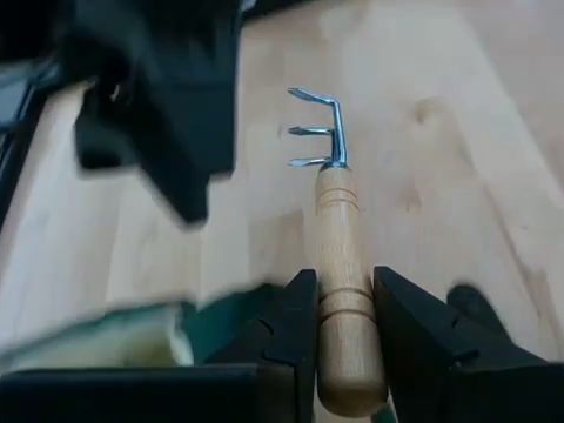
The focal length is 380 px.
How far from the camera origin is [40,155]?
0.48 m

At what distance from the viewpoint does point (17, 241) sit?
42.0cm

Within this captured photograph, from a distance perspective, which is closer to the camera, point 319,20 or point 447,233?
point 447,233

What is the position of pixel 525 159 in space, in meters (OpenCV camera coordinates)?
(0.180, -0.039, 0.269)

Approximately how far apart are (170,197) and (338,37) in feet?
1.05

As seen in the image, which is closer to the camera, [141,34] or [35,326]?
[141,34]

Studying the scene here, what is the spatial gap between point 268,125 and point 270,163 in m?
0.05

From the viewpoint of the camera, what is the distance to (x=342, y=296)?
0.09 m

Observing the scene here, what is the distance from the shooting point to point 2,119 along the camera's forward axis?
0.51m

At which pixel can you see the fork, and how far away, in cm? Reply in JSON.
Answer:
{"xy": [326, 187], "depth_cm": 13.1}

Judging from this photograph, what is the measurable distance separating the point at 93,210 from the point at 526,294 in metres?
0.39

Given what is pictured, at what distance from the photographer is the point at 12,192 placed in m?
0.47

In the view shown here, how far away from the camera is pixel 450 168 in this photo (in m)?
0.29

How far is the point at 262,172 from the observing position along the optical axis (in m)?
0.35

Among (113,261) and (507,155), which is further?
(113,261)

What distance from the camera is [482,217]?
26.0 cm

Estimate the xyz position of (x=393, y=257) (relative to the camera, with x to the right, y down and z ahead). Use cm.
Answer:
(8.0, 3.3, 26.9)

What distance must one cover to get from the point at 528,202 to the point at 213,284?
24.2cm
